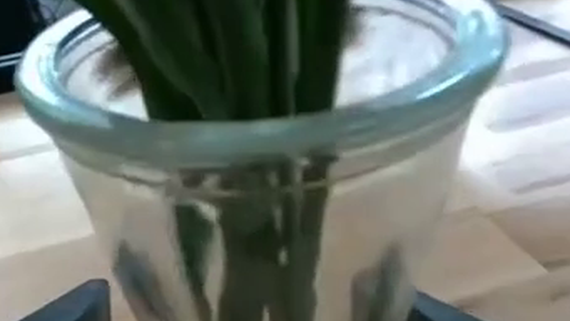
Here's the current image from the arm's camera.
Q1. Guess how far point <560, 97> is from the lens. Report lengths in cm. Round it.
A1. The range from the camera to point <560, 97> is 33 centimeters.

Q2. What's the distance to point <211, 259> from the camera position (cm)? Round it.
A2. The distance between the lens and point <211, 259> is 7 centimeters.

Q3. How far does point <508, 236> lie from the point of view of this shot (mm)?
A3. Relative to the camera, point <508, 236> sits at a depth of 237 millimeters.

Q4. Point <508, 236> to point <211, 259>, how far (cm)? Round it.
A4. Point <508, 236> and point <211, 259> are 20 centimeters apart.

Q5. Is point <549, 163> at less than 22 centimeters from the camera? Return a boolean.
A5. false

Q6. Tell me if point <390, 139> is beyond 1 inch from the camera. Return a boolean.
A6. true

